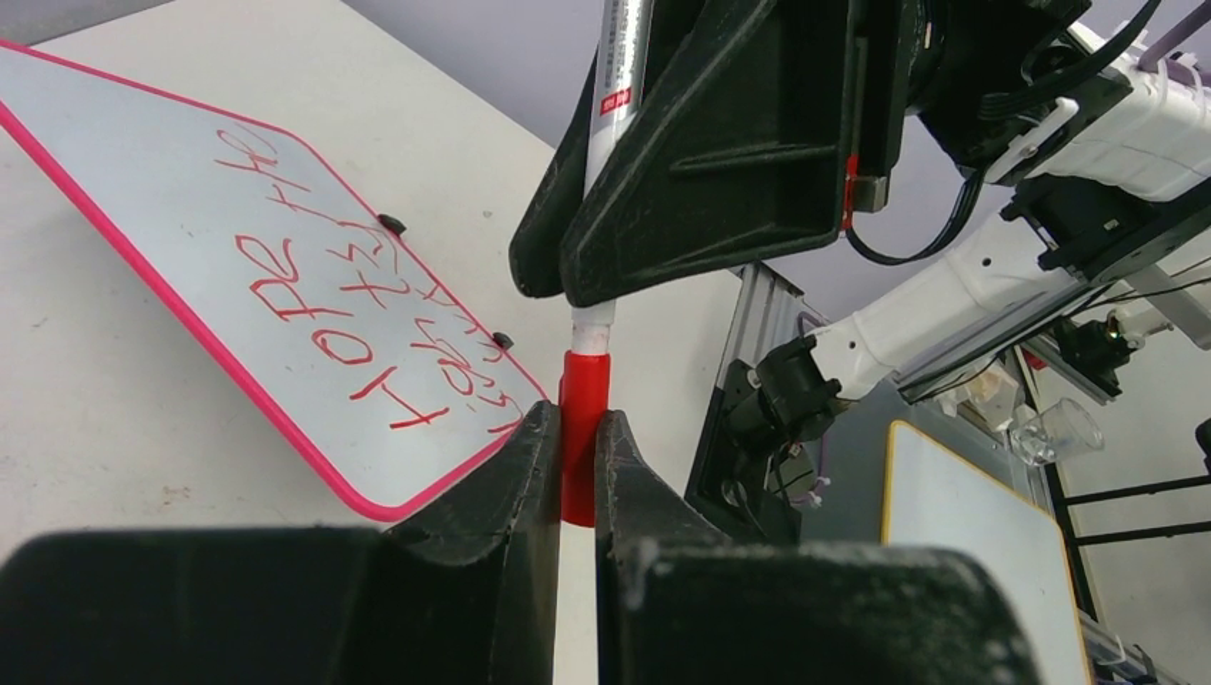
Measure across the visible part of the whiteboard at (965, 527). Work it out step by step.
True size ≈ 28.9 cm
Endpoints: (889, 461), (1080, 628)
Apparent size = sqrt((1080 - 889)^2 + (628 - 461)^2) = 254 px
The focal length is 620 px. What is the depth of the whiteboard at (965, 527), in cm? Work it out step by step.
Distance from the camera = focal length * true size / apparent size = 620 * 28.9 / 254 = 70.5 cm
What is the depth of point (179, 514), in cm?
39.4
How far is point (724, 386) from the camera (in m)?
0.704
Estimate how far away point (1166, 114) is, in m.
0.312
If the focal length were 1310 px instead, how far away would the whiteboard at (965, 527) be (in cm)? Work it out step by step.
Distance from the camera = focal length * true size / apparent size = 1310 * 28.9 / 254 = 149.1 cm
